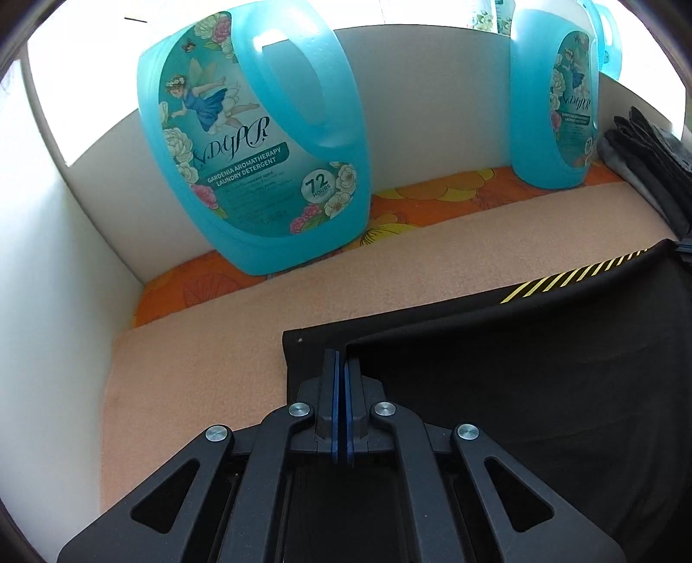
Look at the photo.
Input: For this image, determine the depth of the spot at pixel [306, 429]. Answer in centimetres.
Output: I'd say 7.5 cm.
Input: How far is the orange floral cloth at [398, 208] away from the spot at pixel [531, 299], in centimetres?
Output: I'd say 15.7 cm.
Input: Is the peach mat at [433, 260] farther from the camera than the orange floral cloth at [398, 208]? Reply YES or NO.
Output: NO
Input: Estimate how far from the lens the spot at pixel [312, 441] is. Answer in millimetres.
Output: Its depth is about 70 mm.
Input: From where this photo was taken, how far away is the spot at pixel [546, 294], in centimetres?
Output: Somewhere near 13.1 cm.
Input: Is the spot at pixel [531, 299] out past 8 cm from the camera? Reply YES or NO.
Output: YES
